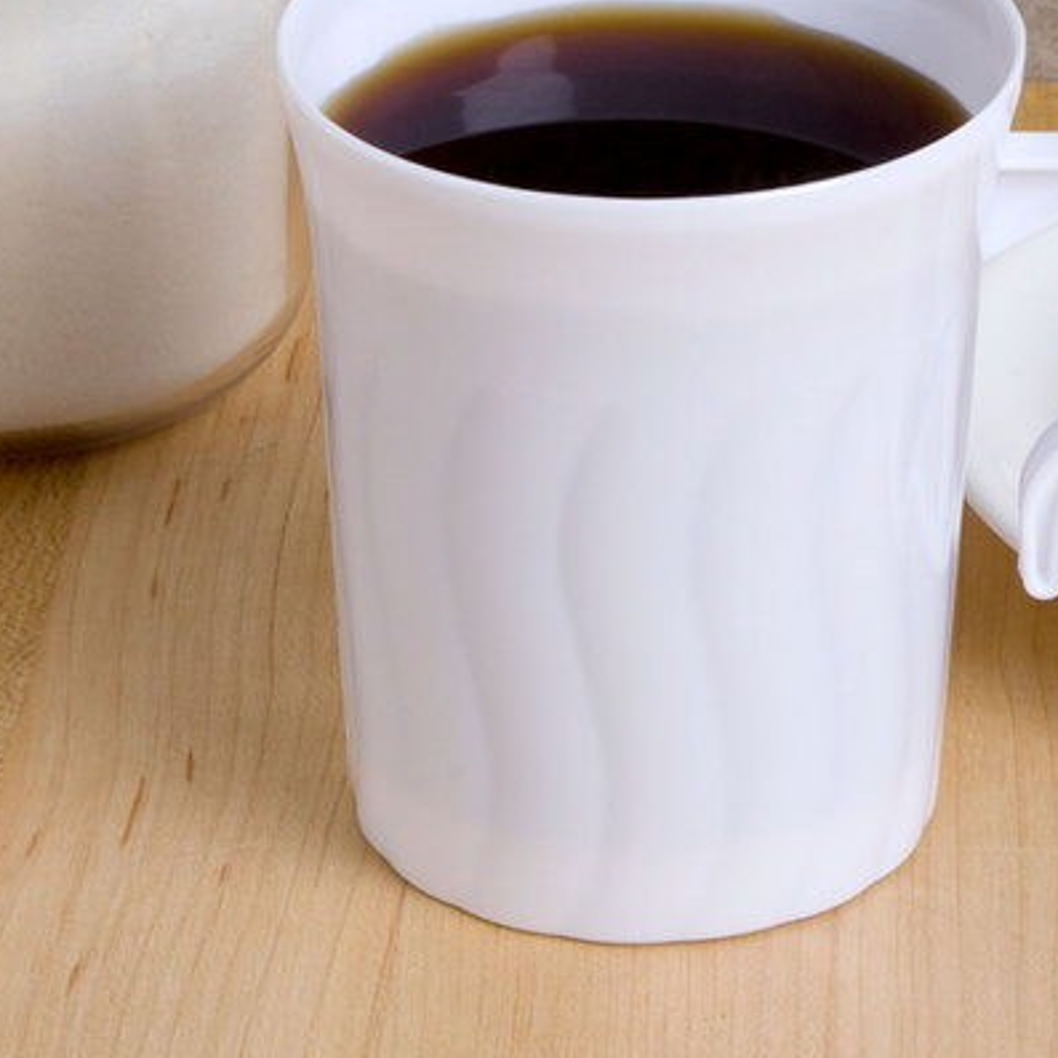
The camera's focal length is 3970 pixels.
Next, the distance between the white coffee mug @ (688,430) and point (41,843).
4.3 in
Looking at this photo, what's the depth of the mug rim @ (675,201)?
15.6 in
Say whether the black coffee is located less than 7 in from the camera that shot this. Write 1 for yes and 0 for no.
0
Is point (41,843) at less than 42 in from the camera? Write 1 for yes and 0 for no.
1
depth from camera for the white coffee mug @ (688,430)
16.2 in
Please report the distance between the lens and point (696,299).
15.9 in
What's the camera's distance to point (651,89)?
17.8 in
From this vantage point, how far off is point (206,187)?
21.6 in
